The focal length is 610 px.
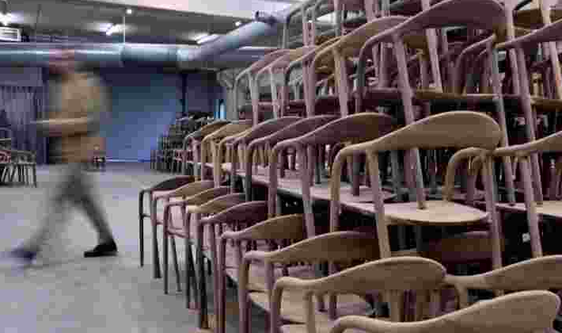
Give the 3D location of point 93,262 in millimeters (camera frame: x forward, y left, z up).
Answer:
(4920, 1489, -769)

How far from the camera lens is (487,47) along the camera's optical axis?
91.2 inches

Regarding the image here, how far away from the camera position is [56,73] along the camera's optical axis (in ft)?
15.7

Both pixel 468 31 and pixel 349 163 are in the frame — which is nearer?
pixel 349 163

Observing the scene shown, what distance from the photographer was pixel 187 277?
3.66 meters

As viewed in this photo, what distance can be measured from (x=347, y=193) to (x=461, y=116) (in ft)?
2.54

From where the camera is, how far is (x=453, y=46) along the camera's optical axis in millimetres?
2862

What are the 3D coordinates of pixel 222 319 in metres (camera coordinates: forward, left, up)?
(2.73, 0.26, -0.69)

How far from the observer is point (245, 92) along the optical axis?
9938 millimetres

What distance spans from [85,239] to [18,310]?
240cm

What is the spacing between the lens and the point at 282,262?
1812mm

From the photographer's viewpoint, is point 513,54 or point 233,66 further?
point 233,66

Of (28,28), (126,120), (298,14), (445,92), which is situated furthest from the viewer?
(126,120)

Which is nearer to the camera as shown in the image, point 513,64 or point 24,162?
point 513,64

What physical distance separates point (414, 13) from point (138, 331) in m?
2.15

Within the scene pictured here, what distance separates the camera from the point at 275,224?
231cm

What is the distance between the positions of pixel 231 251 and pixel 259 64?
1.11 meters

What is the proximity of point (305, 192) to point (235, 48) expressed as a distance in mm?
8090

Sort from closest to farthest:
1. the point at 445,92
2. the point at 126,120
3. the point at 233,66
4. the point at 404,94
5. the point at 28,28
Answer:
the point at 404,94, the point at 445,92, the point at 233,66, the point at 28,28, the point at 126,120

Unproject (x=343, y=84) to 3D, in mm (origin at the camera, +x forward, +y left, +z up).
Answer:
(2344, -240, 315)

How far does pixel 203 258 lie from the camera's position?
3.13 meters

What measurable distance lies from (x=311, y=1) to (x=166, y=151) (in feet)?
40.8

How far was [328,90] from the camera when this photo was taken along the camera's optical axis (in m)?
3.91
